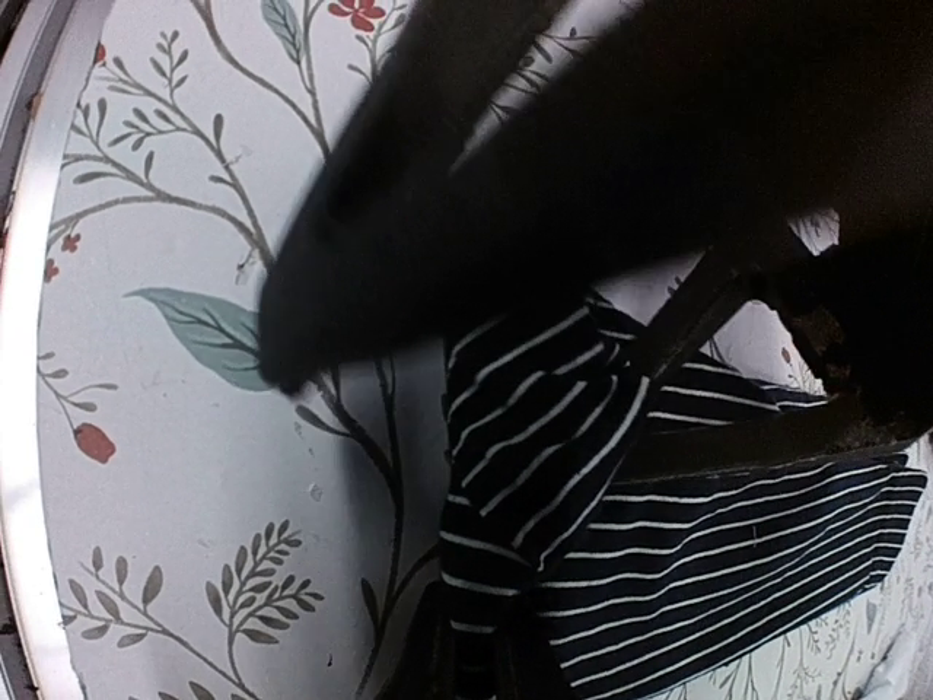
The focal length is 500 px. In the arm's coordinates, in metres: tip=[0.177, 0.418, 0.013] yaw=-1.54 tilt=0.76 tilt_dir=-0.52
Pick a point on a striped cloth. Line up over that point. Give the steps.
Striped cloth: pixel (656, 582)
Spot straight below the gripper: (466, 594)
Offset right in the image ≈ 0.058 m
Offset up in the image ≈ -0.009 m, after correcting for the viewing angle (in raw pixels, the point is above the landing spot)
Image right, in the arm's axes = (cos(yaw), sin(yaw)) = (cos(-1.54), sin(-1.54)) = (0.031, -1.000)
Image up, in the arm's axes = (-sin(yaw), cos(yaw)) = (1.000, 0.031)
Move = offset right * image right + offset up * image up = 0.058 * (0.031, -1.000) + (-0.009) * (1.000, 0.031) = (-0.007, -0.058) m
Target = tip + move = (0.177, 0.418) + (-0.007, -0.058) = (0.170, 0.360) m
Length of the move = sqrt((-0.007)^2 + (-0.058)^2) = 0.058 m
Lined up already (within 0.02 m)? 0.058 >= 0.02, so no
